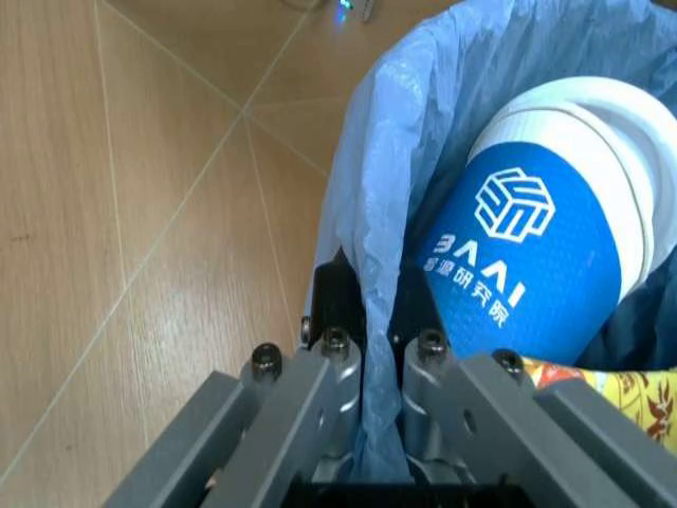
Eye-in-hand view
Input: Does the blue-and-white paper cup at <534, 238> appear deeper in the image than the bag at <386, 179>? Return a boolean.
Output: true
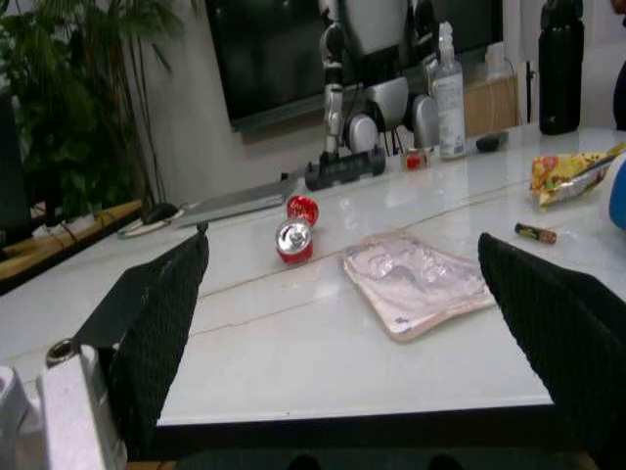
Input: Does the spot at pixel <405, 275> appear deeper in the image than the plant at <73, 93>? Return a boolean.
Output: false
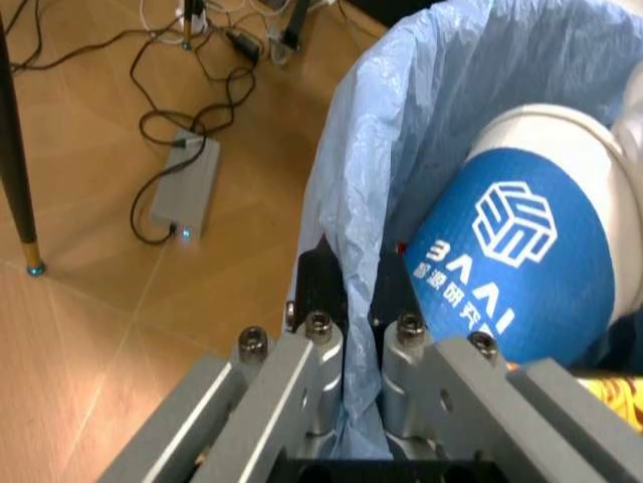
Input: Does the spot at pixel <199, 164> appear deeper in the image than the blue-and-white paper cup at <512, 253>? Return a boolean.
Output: true
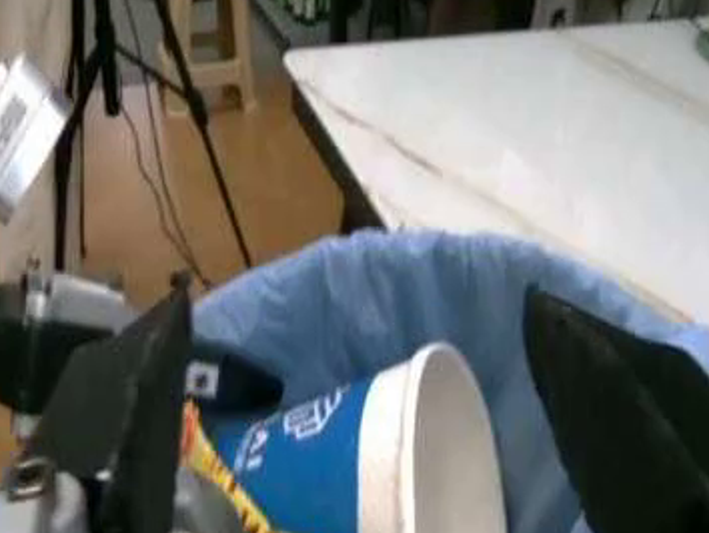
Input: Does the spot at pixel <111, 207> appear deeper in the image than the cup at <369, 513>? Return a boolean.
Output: true
